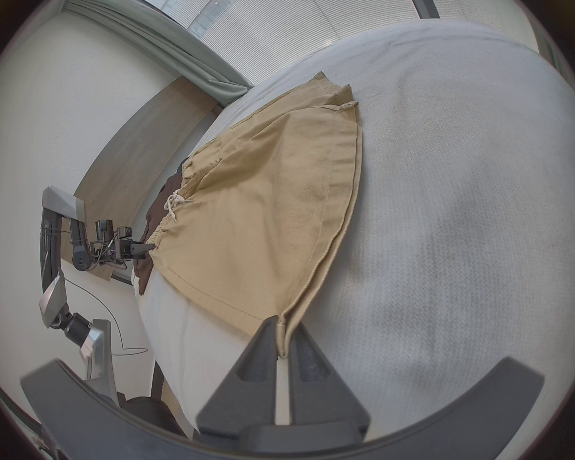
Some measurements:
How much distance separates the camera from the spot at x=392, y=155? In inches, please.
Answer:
About 4.5 in
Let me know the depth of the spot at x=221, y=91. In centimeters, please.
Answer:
About 91.6 cm
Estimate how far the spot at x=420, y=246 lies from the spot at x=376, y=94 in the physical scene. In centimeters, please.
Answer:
About 20.4 cm
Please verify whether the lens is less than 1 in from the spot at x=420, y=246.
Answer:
No
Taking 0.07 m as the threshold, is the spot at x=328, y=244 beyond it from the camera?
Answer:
Yes
